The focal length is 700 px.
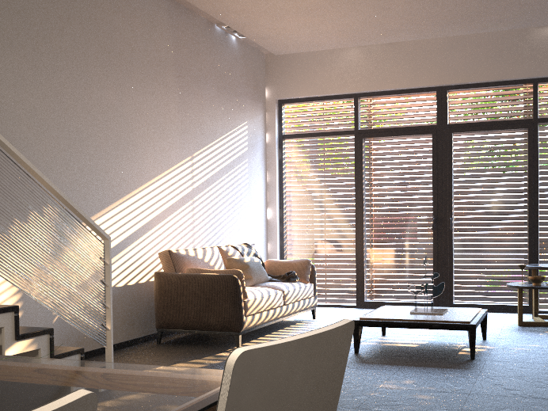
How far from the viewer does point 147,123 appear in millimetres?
7050

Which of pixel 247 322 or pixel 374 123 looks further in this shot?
pixel 374 123

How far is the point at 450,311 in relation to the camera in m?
6.44

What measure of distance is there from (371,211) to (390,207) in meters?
0.28

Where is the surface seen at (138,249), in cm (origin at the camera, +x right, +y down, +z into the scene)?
(-132, 42, 681)

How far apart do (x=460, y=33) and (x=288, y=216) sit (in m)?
3.33

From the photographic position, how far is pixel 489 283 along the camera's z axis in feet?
29.2

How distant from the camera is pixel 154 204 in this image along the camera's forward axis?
7.11m

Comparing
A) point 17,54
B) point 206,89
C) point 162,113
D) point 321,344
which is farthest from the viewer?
point 206,89

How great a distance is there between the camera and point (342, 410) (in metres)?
4.15

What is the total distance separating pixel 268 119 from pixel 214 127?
165 cm

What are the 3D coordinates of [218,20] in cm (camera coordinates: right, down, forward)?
(-61, -205, 793)

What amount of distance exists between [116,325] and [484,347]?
337 cm

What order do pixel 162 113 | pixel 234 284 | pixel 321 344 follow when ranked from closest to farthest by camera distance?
pixel 321 344 → pixel 234 284 → pixel 162 113

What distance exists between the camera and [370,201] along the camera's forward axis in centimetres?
952

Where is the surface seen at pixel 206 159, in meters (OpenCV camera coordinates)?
(-0.79, -0.53, 8.20)

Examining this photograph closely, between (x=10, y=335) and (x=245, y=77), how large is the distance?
5.97 m

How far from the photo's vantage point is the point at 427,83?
911 cm

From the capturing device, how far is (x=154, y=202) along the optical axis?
7.11m

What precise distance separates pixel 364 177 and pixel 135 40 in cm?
390

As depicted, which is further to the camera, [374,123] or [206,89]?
[374,123]

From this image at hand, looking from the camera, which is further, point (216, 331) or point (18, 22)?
point (216, 331)

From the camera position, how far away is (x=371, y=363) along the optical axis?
5.57m
